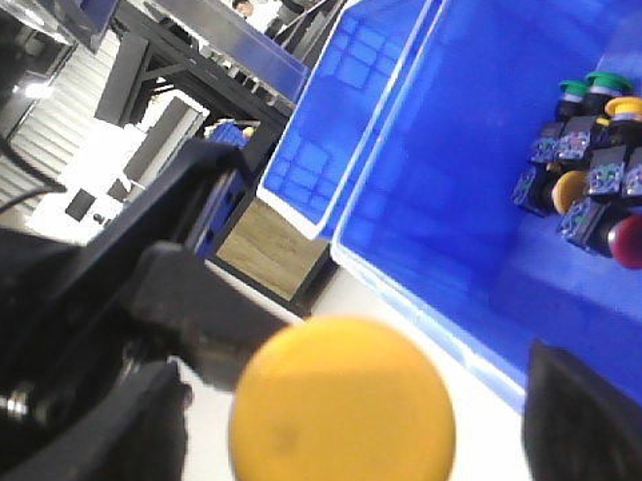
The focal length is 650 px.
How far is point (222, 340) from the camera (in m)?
0.159
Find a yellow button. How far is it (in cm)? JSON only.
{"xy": [342, 424], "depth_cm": 10.4}
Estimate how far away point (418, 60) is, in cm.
57.5
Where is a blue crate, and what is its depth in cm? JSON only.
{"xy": [315, 165], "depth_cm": 101.1}
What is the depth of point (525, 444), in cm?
11.6
